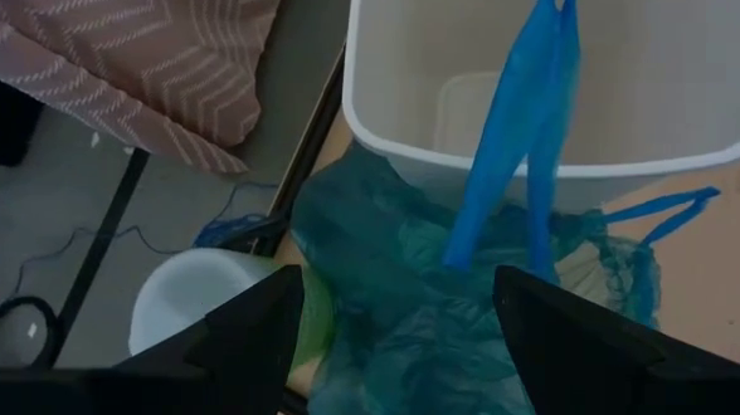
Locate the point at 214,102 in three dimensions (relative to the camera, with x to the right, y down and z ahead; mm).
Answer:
(-417, -281, 1087)

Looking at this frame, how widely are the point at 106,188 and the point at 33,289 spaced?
0.450 m

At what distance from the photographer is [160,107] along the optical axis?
983mm

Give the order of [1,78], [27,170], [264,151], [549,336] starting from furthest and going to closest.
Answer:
[27,170]
[264,151]
[1,78]
[549,336]

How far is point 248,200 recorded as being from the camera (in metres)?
1.312

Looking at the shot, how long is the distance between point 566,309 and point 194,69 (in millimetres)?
1116

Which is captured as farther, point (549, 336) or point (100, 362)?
point (100, 362)

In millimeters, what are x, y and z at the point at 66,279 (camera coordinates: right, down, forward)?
(-1074, 256, 1410)

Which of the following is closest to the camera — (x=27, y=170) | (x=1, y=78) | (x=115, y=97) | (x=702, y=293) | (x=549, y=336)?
(x=549, y=336)

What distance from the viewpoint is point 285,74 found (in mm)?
1345

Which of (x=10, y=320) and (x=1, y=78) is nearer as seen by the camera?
(x=1, y=78)

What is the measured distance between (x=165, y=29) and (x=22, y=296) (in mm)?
1176

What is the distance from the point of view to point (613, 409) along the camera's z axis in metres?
0.064

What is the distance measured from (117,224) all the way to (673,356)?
1.636 metres

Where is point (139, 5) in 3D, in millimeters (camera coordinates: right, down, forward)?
(-499, -436, 871)

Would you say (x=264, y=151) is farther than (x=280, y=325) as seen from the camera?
Yes

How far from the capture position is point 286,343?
8.9 cm

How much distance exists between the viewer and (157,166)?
4.644ft

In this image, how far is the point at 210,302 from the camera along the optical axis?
27.8 centimetres

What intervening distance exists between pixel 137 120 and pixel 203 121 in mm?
207

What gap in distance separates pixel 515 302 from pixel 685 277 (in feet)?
1.366

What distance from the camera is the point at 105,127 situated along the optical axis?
89.0 cm

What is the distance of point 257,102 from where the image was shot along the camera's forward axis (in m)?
1.249
